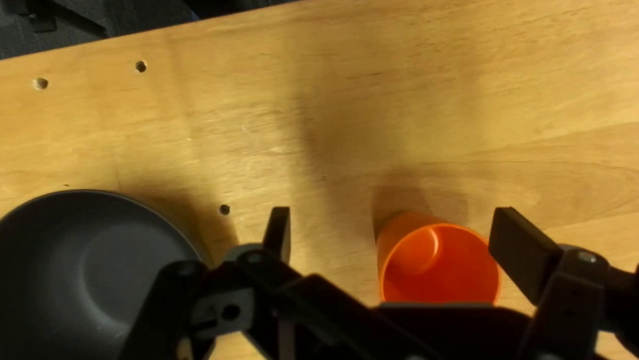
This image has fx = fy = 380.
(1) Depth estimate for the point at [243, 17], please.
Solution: 11.7 inches
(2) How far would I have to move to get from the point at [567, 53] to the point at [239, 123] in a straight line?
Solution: 10.7 inches
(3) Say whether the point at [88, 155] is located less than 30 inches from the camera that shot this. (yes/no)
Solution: yes
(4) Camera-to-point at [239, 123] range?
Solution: 12.2 inches
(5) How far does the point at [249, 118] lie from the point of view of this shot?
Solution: 12.2 inches
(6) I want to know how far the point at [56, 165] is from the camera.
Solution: 12.4 inches
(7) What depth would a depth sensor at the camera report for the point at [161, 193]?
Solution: 12.5 inches
